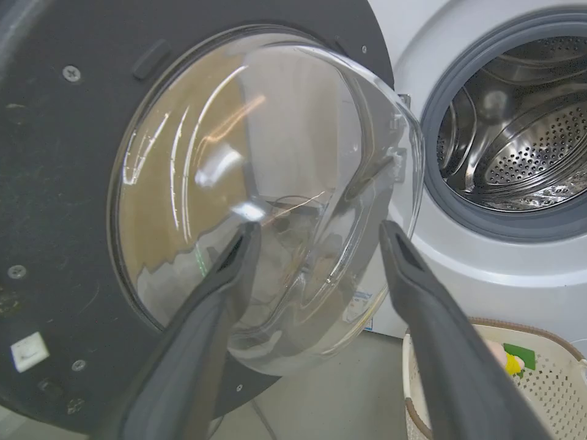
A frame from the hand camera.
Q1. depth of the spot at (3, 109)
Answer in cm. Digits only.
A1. 14.9

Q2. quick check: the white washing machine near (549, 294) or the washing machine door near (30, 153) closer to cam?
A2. washing machine door

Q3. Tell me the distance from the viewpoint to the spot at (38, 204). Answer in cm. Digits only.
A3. 17.1

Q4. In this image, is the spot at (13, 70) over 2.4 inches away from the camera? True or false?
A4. true

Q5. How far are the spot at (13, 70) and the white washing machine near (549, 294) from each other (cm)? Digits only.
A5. 69.5

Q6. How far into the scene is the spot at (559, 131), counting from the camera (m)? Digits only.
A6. 0.646

